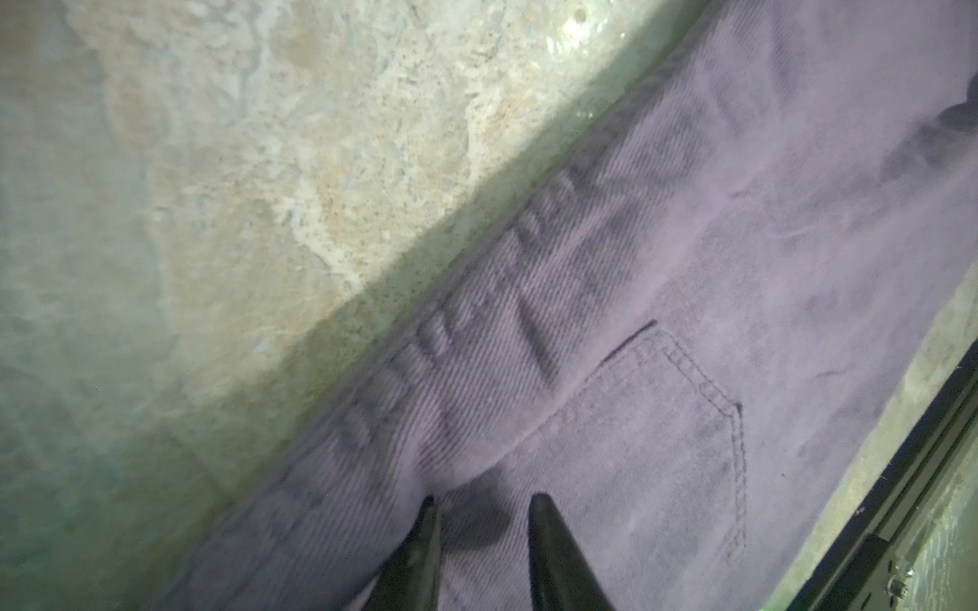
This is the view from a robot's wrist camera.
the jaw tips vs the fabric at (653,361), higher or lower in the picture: lower
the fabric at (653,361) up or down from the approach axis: up
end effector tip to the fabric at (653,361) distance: 2.6 inches
